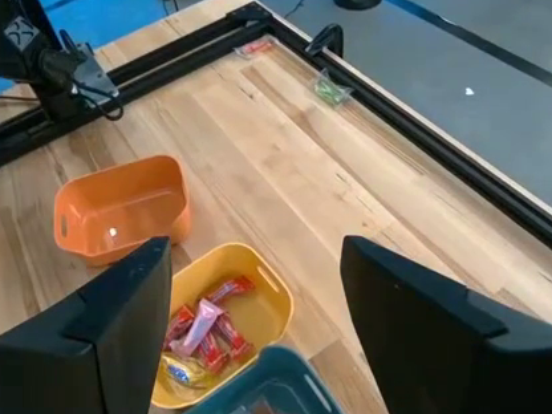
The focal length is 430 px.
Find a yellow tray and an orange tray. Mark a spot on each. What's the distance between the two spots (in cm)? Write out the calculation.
Yellow tray: at (259, 311), depth ≈ 44.2 cm
Orange tray: at (121, 206), depth ≈ 56.7 cm
Gap in the image plane ≈ 19.8 cm
Depth gap = 56.7 − 44.2 = 12.5 cm
Total distance = √(gap in the image plane² + depth gap²) = √(19.8² + 12.5²) = 23.4 cm
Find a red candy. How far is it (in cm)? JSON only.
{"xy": [238, 285], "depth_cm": 45.5}
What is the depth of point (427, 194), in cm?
51.0
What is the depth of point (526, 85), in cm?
185.3
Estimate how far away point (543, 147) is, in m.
1.642
